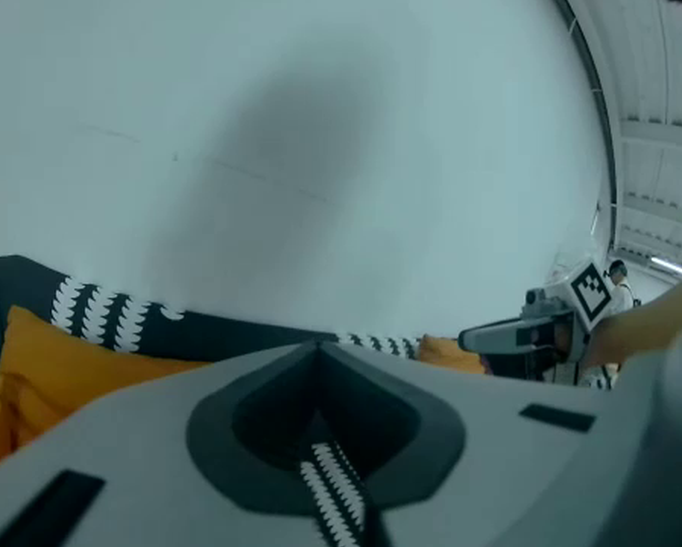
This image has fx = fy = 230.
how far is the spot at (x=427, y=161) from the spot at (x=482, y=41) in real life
approx 48.6 centimetres
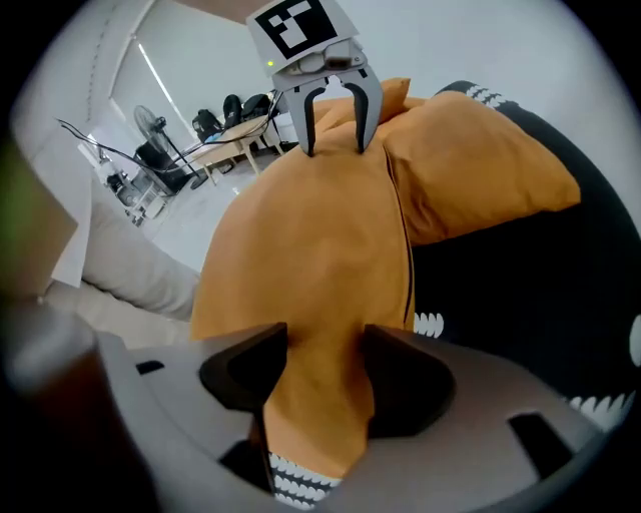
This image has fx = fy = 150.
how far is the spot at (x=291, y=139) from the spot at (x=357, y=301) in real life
approx 162.4 centimetres
